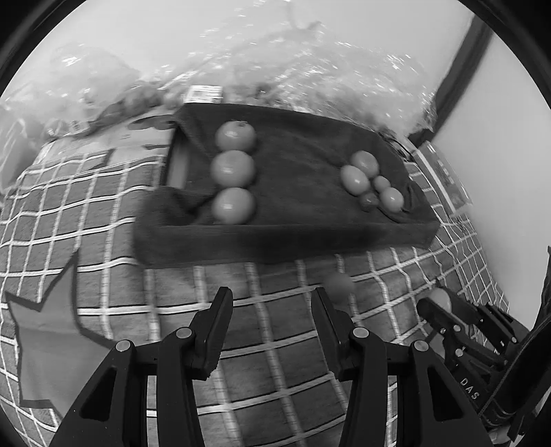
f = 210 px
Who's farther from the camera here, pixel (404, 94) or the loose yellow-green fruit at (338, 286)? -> pixel (404, 94)
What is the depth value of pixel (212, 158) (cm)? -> 21.0
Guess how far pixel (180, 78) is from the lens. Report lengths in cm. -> 25.1
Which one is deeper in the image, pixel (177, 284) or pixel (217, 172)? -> pixel (217, 172)
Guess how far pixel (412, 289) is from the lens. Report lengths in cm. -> 20.1
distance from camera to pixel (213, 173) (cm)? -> 18.8
